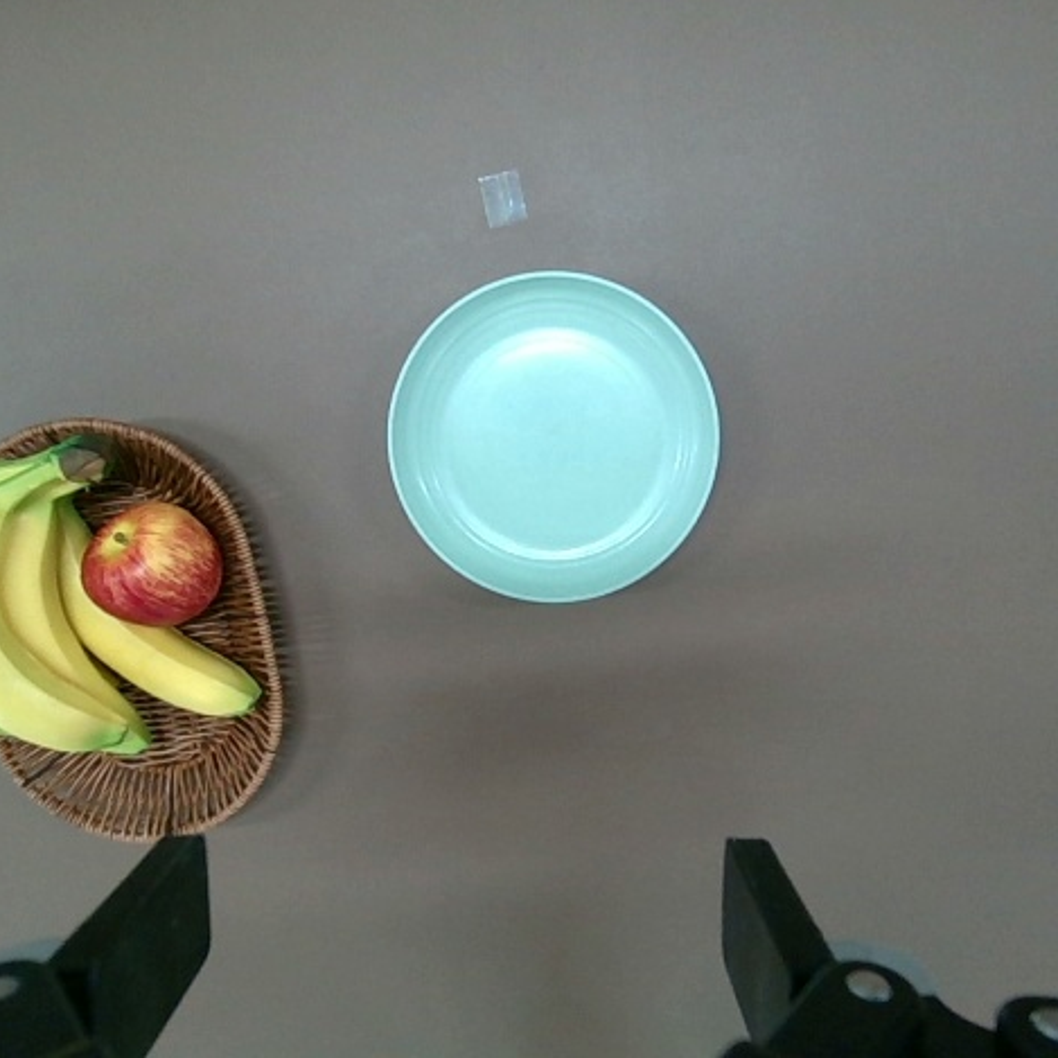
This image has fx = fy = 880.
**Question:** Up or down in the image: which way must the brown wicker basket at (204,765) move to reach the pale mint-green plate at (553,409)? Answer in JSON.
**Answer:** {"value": "up"}

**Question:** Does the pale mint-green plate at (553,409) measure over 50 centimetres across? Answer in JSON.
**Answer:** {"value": false}

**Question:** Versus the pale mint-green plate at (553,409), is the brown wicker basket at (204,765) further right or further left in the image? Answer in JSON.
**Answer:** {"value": "left"}

